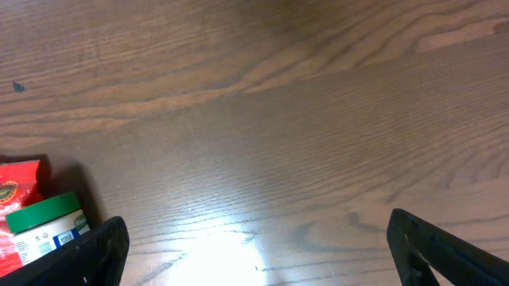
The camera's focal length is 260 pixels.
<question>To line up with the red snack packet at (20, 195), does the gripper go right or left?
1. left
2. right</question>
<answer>1</answer>
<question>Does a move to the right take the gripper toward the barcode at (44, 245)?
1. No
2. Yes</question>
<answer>1</answer>
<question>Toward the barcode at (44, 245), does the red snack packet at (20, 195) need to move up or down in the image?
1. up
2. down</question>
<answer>2</answer>
